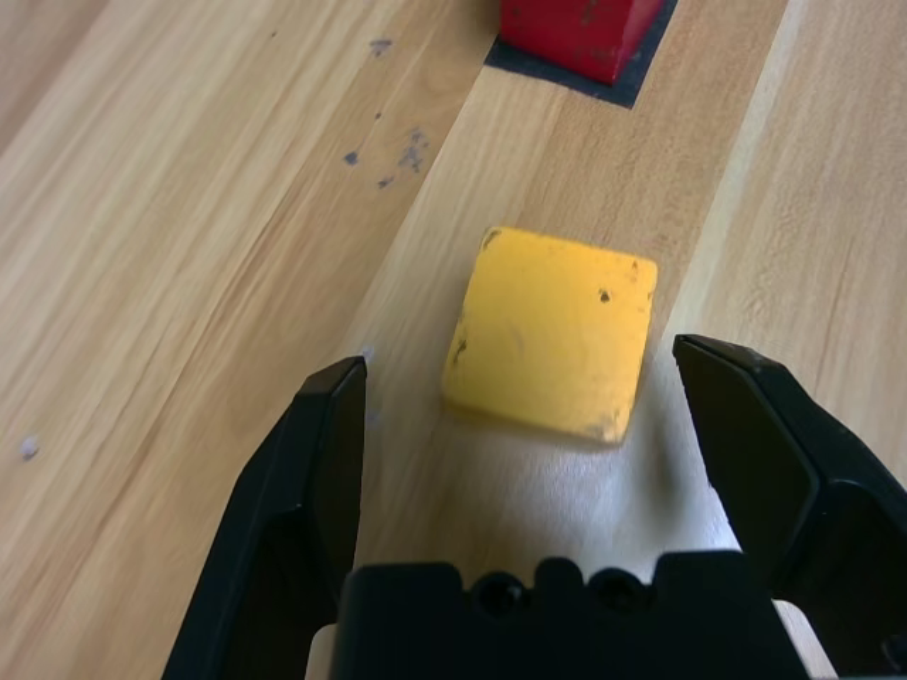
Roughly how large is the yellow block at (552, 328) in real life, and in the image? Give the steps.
Actual span ≈ 4.2 cm
Edges: (530, 422), (574, 242)
Apparent span = √((574 - 530)² + (422 - 242)²) = 185 px
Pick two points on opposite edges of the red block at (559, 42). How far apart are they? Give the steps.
Actual span ≈ 4.0 cm
Edges: (508, 42), (638, 42)
Apparent span = 638 - 508 = 130 px
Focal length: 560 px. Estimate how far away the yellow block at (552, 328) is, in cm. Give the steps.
Distance = focal length · actual span / apparent span = 560 · 4.2 / 185 = 12.7 cm
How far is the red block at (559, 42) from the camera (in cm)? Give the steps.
Distance = focal length · actual span / apparent span = 560 · 4.0 / 130 = 17.2 cm
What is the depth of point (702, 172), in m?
0.161
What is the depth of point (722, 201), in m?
0.158
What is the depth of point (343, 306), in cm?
16.0
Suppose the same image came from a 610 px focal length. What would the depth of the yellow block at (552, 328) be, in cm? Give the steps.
Distance = focal length · actual span / apparent span = 610 · 4.2 / 185 = 13.8 cm
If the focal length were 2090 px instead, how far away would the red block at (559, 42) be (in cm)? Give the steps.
Distance = focal length · actual span / apparent span = 2090 · 4.0 / 130 = 64.3 cm
